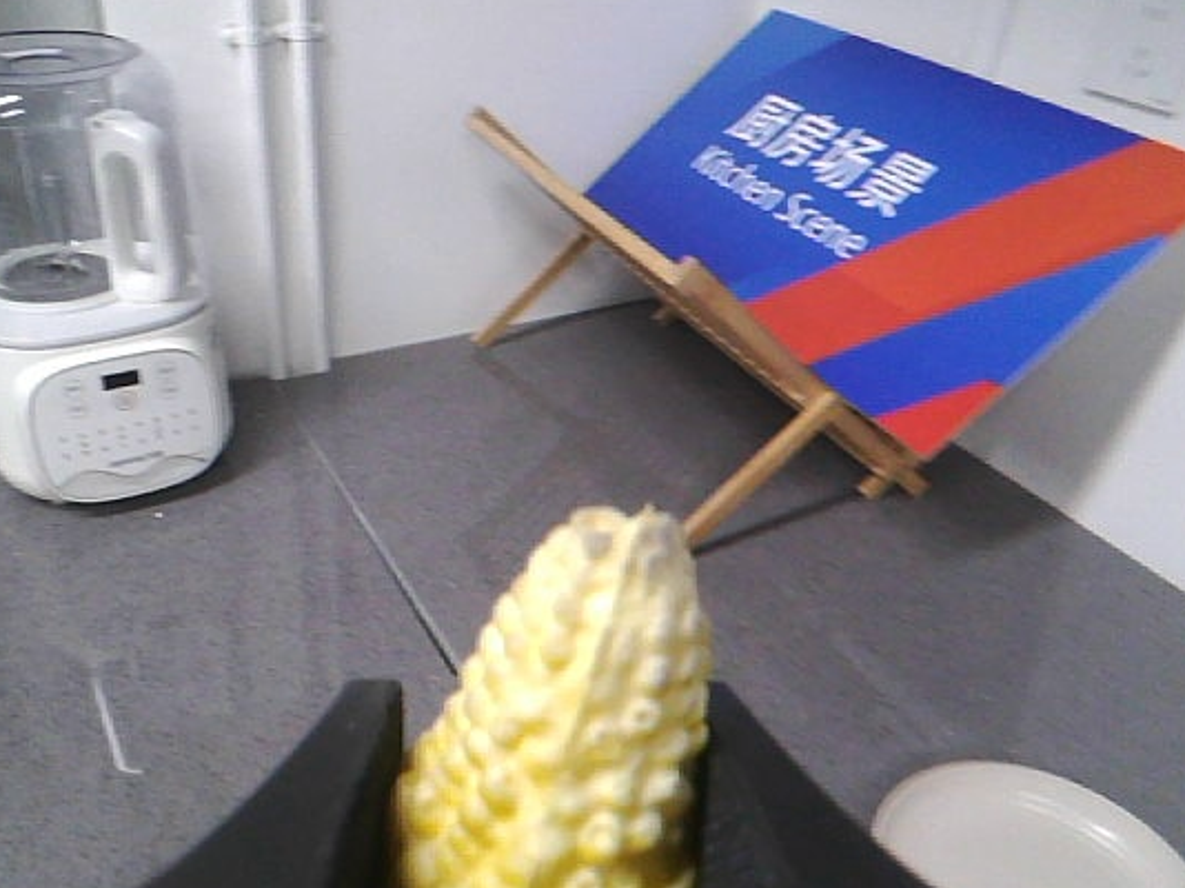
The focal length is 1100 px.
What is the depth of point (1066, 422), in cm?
100.8
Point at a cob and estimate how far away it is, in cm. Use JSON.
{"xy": [544, 853], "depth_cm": 8.3}
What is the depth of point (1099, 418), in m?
0.977
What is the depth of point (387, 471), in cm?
103.0
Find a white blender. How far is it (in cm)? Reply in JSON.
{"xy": [94, 356], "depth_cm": 87.4}
